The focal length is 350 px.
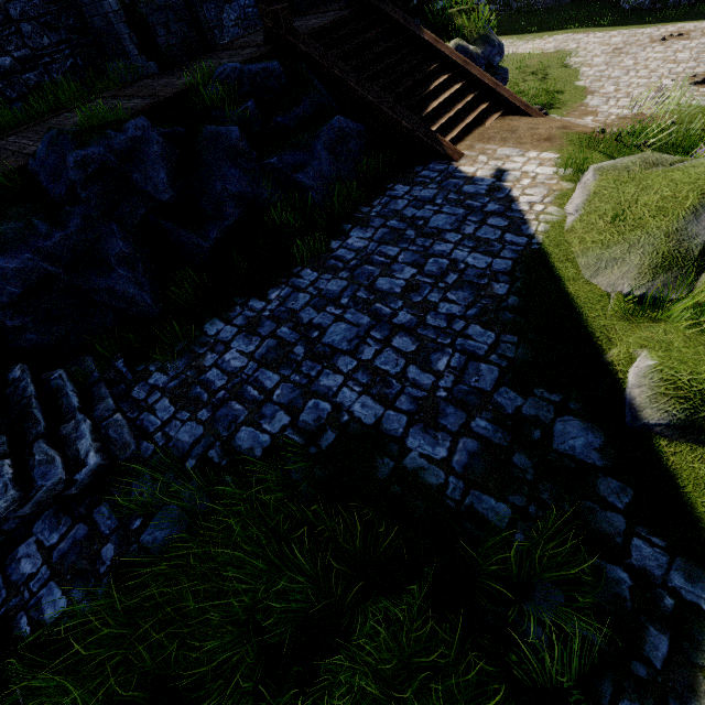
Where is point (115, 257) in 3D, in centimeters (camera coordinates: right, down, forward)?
(-334, -134, 495)

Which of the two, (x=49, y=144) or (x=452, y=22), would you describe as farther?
(x=452, y=22)

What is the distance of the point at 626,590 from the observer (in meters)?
2.44

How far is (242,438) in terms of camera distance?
12.6 ft

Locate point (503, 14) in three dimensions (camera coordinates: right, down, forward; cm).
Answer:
(971, -2164, 2259)

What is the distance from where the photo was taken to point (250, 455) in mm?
3699

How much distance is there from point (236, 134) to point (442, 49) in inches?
245

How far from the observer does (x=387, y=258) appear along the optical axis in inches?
212

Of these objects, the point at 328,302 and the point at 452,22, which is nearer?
the point at 328,302

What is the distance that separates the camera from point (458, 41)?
29.2 feet

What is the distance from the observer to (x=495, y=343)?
13.2ft

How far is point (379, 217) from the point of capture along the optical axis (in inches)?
244

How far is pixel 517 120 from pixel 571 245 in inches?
200

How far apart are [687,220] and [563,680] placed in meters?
4.74

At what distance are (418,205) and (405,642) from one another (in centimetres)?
599

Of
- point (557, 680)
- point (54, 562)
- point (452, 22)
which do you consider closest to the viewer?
point (557, 680)

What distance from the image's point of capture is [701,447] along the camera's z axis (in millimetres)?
2898

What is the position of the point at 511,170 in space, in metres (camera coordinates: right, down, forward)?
(2.90, -3.32, 6.42)

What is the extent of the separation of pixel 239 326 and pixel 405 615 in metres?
3.93

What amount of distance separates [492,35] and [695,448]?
1188 cm

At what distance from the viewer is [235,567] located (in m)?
2.97

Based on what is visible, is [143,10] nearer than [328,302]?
No

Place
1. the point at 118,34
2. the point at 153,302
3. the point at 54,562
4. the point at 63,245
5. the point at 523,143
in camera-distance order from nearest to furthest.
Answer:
the point at 54,562, the point at 63,245, the point at 153,302, the point at 523,143, the point at 118,34
